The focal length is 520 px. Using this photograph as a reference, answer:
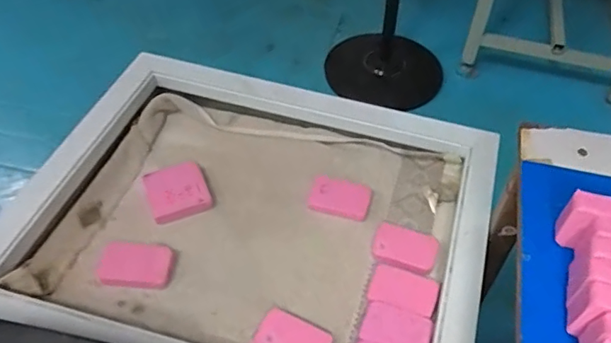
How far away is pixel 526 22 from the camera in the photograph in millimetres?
1811

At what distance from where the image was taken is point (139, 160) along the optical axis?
27.06 inches

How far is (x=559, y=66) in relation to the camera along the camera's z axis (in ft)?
4.972

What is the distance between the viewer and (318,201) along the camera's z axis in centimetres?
62.9

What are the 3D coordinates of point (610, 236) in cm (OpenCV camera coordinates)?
(20.4, 4.3, 32.4)

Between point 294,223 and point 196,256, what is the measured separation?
11.8 cm

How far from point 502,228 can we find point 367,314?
171 millimetres

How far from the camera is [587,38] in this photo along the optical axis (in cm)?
171.5

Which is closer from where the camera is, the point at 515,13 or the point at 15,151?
the point at 15,151

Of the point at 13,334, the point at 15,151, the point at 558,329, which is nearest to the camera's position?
the point at 558,329

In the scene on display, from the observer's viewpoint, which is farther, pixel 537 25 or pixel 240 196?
pixel 537 25

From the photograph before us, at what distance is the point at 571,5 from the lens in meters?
1.765

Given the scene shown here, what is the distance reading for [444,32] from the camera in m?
1.786

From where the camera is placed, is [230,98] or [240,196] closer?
[240,196]

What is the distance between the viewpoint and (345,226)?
2.005 feet

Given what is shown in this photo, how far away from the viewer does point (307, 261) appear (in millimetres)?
583

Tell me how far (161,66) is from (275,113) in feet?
0.558

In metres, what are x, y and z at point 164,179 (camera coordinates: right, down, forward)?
(-0.169, 0.011, 0.651)

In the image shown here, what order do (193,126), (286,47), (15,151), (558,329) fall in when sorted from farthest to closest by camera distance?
(286,47) → (15,151) → (193,126) → (558,329)

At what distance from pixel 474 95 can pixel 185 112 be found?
123.7 cm

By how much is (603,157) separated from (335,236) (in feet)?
0.978

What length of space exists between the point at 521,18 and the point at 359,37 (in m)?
0.621

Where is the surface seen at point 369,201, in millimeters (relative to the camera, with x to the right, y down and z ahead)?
(79, 38, 628)
